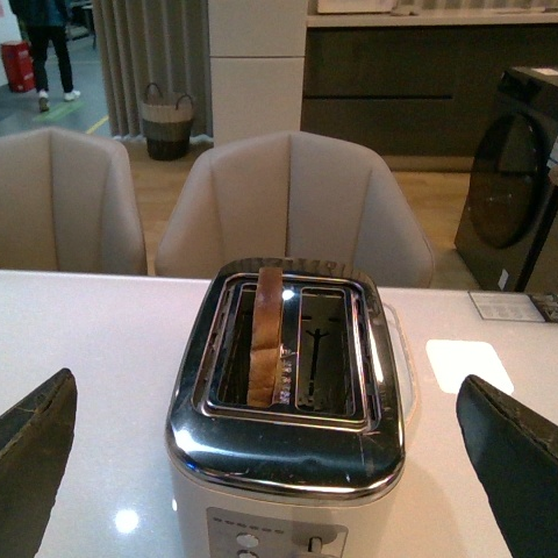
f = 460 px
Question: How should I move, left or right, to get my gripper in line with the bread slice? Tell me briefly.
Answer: Right, judging by the image.

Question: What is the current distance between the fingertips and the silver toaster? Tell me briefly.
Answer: About 8.2 inches straight-line.

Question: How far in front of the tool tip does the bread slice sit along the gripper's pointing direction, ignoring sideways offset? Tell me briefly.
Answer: 6.9 inches forward.

